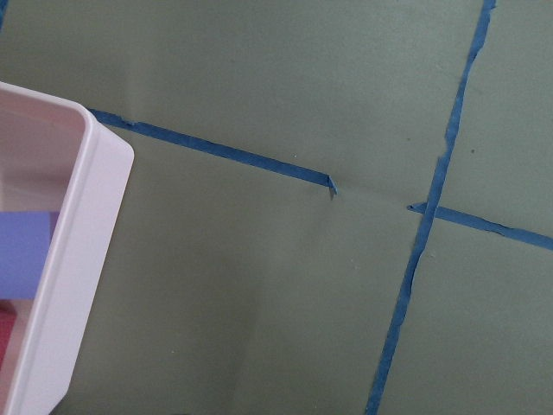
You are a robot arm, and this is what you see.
<question>If you stretched a string from point (163,360) straight to point (54,220), how long would it be?</question>
<answer>5.8 inches</answer>
<question>Looking at this photo, what's the depth of point (233,271)?</question>
<answer>13.4 inches</answer>
<question>Which has more distance from the camera: point (163,360) or point (80,240)?</question>
<answer>point (163,360)</answer>
<question>Could you estimate how far point (519,232) is from the camera?</question>
<answer>13.4 inches</answer>
<question>What is the depth value of point (417,220)?</question>
<answer>13.3 inches</answer>
